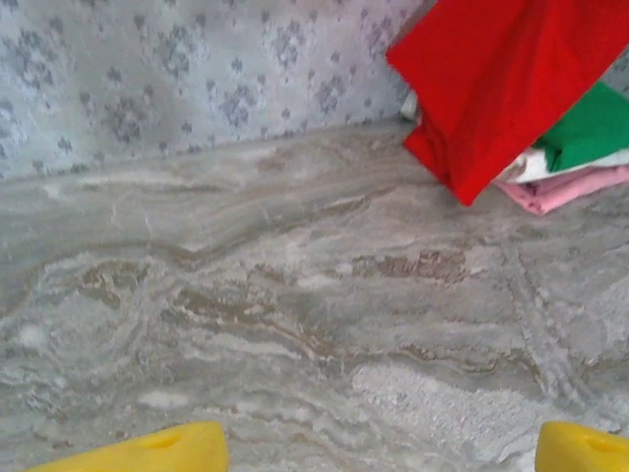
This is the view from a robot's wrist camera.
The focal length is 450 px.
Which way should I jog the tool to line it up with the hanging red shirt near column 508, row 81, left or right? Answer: Right.
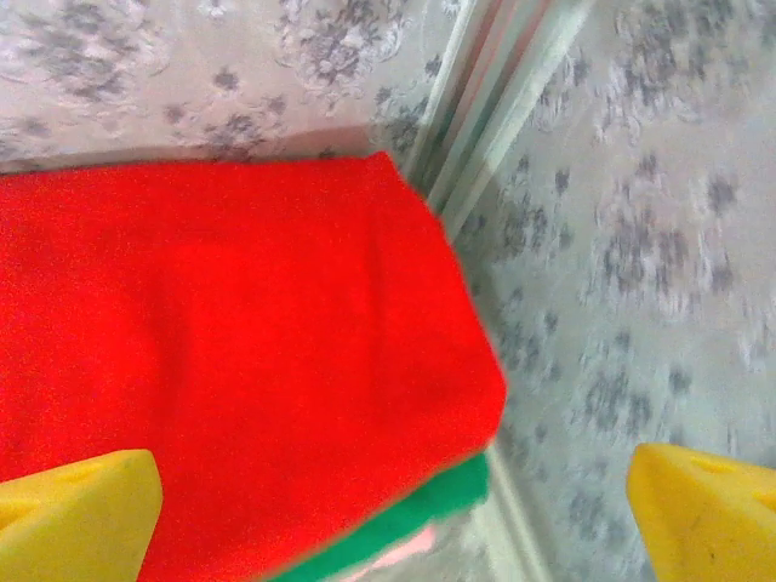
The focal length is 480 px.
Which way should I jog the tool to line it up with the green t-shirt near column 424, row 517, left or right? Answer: Right.
